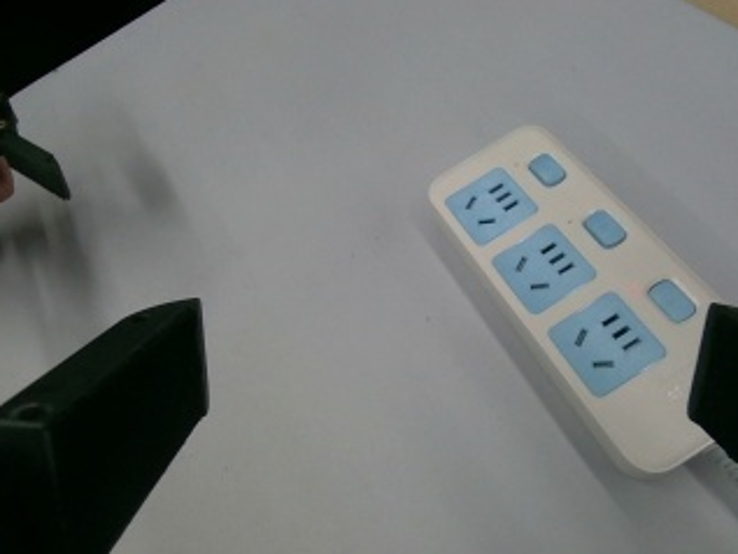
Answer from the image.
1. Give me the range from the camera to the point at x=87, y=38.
Roughly 21.1 inches
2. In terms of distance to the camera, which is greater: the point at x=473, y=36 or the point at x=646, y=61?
The point at x=473, y=36
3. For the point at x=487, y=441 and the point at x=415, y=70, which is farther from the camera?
The point at x=415, y=70
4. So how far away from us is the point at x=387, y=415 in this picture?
Roughly 9.6 inches
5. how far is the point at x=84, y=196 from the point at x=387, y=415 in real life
Roughly 11.4 inches
